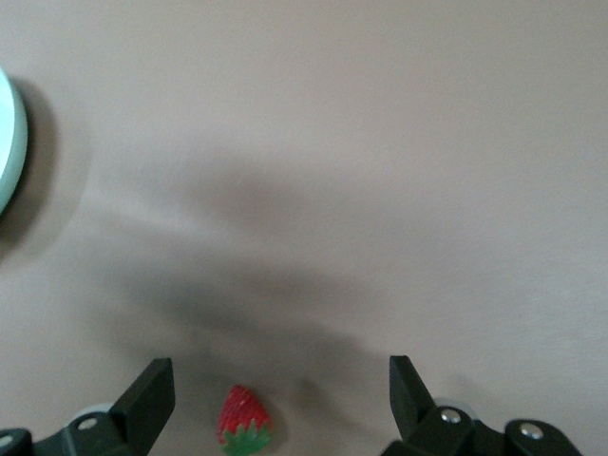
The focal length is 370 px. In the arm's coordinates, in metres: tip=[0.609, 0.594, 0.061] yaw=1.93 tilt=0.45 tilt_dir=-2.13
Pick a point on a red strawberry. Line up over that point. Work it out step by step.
Red strawberry: pixel (245, 425)
Where the gripper would land: (313, 351)
Gap right in the image ≈ -0.038 m
Gap up in the image ≈ -0.039 m
Image right, in the arm's axes = (cos(yaw), sin(yaw)) = (cos(1.93), sin(1.93)) = (-0.352, 0.936)
Image up, in the arm's axes = (-sin(yaw), cos(yaw)) = (-0.936, -0.352)
Move = gap right × image right + gap up × image up = -0.038 × (-0.352, 0.936) + (-0.039) × (-0.936, -0.352) = (0.050, -0.022) m
New position = tip + move = (0.609, 0.594) + (0.050, -0.022) = (0.659, 0.572) m
Length of the move = √(0.050² + (-0.022)²) = 0.055 m
Lined up before the move (within 0.02 m)? 0.055 ≥ 0.02, so no
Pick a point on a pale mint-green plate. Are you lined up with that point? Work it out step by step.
Pale mint-green plate: pixel (13, 123)
Where the gripper would land: (313, 351)
Gap right in the image ≈ -0.242 m
Gap up in the image ≈ 0.177 m
Image right, in the arm's axes = (cos(yaw), sin(yaw)) = (cos(1.93), sin(1.93)) = (-0.352, 0.936)
Image up, in the arm's axes = (-sin(yaw), cos(yaw)) = (-0.936, -0.352)
Move = gap right × image right + gap up × image up = -0.242 × (-0.352, 0.936) + 0.177 × (-0.936, -0.352) = (-0.080, -0.289) m
New position = tip + move = (0.609, 0.594) + (-0.080, -0.289) = (0.529, 0.305) m
Length of the move = √((-0.080)² + (-0.289)²) = 0.300 m
Lined up (within 0.02 m)? 0.300 ≥ 0.02, so no
